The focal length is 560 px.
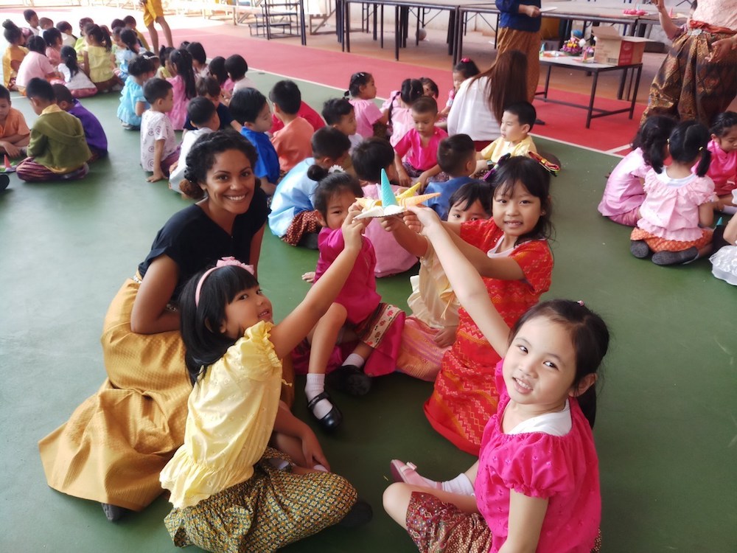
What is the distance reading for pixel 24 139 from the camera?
4914mm

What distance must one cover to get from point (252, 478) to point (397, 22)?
27.5 feet

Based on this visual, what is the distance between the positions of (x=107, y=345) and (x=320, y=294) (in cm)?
87

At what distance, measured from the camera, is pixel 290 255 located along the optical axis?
3.24 meters

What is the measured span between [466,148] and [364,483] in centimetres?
199

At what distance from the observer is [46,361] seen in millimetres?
2342

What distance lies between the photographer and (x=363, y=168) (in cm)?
303

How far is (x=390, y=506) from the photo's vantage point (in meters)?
1.52

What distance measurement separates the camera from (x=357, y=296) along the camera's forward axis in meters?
2.20

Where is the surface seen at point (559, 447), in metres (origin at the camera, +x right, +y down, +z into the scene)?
(0.39, 0.35, 1.15)

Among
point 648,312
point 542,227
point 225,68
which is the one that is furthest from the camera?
point 225,68

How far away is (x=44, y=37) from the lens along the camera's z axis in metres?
7.36

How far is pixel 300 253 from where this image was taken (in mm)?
3270

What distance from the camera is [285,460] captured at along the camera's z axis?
1.65 meters

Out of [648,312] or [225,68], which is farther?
[225,68]

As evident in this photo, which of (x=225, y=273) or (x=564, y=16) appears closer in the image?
(x=225, y=273)

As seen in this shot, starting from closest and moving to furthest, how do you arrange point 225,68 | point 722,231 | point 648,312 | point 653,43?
1. point 648,312
2. point 722,231
3. point 225,68
4. point 653,43

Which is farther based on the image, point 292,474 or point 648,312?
point 648,312

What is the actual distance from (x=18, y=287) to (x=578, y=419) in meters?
2.86

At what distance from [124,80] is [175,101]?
228 cm

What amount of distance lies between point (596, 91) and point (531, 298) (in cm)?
619

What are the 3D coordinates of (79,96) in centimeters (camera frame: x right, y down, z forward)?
(-361, -224, 700)

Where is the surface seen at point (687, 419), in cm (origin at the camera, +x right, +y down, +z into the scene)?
(114, 51, 201)
